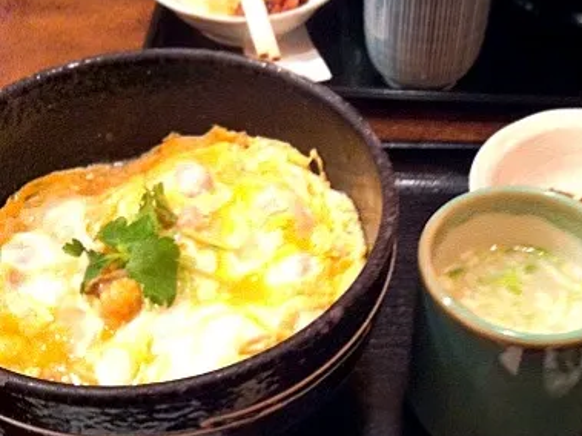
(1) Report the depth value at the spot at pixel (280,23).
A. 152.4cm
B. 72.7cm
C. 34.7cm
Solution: B
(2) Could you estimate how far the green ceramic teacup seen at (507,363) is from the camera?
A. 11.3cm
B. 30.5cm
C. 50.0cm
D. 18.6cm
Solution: C
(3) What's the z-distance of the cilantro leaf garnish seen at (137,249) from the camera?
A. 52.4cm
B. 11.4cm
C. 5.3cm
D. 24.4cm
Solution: A
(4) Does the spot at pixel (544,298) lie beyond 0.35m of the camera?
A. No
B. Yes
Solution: B
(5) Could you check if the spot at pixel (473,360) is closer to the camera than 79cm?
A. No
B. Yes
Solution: B
